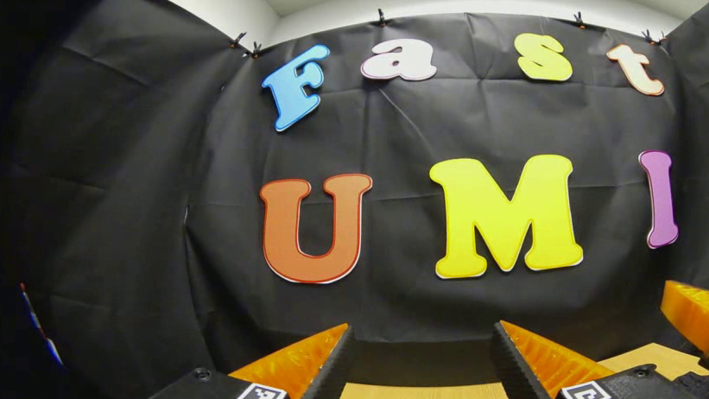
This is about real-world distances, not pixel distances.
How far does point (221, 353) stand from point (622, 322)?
45.72 inches

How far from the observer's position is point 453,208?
0.57 metres

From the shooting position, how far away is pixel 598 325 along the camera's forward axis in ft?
1.36

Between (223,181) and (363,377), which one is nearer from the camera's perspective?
(363,377)

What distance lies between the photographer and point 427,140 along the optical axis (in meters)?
0.63

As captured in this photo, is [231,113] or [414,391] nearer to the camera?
[414,391]

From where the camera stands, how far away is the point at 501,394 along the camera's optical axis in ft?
1.35

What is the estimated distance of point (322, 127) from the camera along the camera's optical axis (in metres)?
0.73

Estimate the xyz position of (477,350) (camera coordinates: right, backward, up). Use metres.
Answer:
(0.266, -0.510, -0.405)

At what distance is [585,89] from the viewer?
0.53 metres

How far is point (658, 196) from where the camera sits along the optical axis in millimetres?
399

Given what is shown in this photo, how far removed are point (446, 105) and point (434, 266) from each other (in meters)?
0.45

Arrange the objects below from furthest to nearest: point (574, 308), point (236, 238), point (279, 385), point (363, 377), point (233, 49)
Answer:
point (233, 49) → point (236, 238) → point (363, 377) → point (574, 308) → point (279, 385)

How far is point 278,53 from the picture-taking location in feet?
2.96

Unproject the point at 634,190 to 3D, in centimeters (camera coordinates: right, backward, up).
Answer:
(70.1, -43.5, 4.6)

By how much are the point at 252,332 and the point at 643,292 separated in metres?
1.11

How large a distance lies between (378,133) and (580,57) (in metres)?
0.72

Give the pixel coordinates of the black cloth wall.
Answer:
(137, 203)

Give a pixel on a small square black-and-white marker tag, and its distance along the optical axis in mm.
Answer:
(262, 396), 69 mm
